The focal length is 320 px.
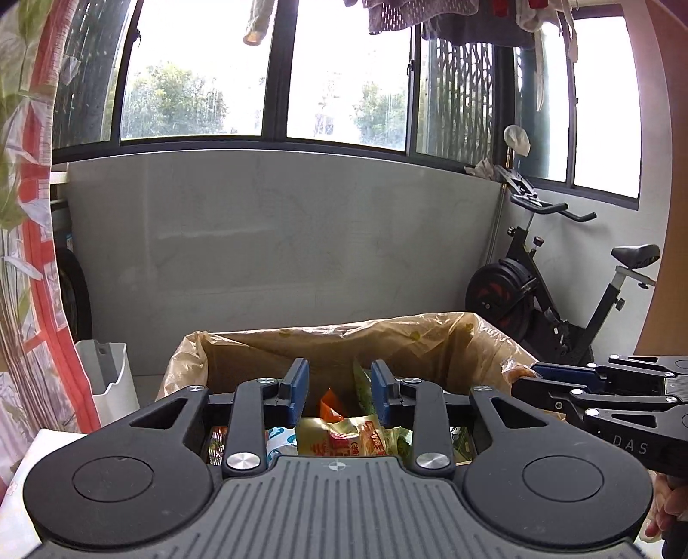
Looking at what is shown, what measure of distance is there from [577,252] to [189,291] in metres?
1.880

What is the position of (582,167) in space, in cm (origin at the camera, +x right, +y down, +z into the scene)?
(138.9, -71.8, 133.6)

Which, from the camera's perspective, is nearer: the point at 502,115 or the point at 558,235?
the point at 558,235

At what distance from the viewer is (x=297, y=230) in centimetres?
137.1

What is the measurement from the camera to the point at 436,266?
174.8 cm

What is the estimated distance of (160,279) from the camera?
3.927 feet

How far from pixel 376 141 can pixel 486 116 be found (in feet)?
3.115

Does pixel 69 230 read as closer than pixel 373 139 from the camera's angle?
Yes

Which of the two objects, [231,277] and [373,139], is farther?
[373,139]

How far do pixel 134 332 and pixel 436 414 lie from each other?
1463 millimetres

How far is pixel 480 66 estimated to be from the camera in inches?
64.93

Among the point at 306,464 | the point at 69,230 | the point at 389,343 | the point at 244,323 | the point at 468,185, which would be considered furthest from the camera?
the point at 468,185

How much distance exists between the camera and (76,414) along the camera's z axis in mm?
490

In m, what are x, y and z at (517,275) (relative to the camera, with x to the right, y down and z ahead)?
(0.888, -0.091, 1.420)

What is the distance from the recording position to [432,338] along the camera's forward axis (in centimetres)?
33.8

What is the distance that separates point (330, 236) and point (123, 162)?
0.957 meters

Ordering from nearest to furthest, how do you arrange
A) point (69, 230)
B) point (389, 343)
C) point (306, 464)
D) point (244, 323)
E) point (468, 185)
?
point (306, 464) < point (389, 343) < point (69, 230) < point (244, 323) < point (468, 185)

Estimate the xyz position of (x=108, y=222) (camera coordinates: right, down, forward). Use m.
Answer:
(-0.910, -0.285, 1.026)

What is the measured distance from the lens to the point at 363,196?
1.437 m

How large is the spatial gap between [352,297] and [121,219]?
1.122 meters

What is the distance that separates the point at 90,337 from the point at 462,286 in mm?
1943

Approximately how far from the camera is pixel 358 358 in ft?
1.072

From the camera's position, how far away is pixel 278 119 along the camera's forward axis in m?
1.302
